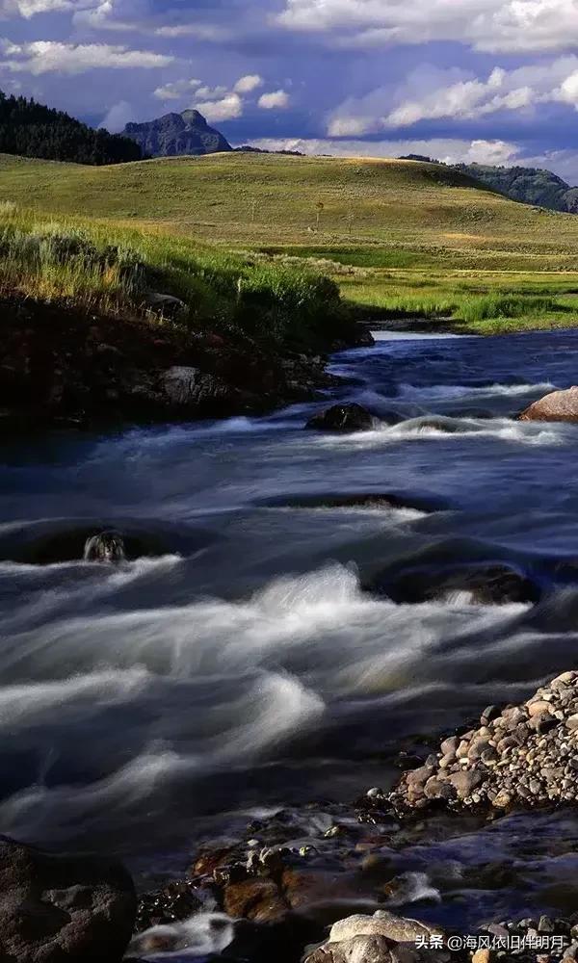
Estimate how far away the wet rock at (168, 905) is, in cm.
552.3
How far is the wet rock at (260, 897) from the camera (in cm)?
544.1
